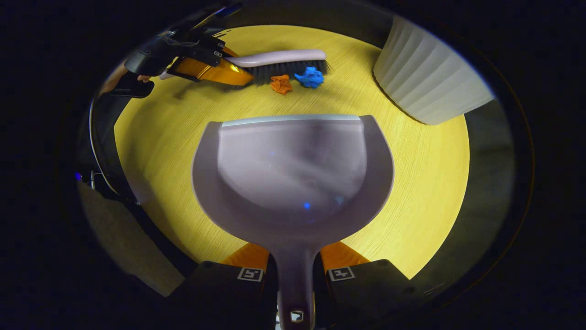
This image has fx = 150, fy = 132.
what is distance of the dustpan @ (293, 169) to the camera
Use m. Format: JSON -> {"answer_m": 0.169}
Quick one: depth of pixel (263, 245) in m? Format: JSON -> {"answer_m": 0.105}
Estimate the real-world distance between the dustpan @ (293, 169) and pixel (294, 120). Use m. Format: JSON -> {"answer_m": 0.068}
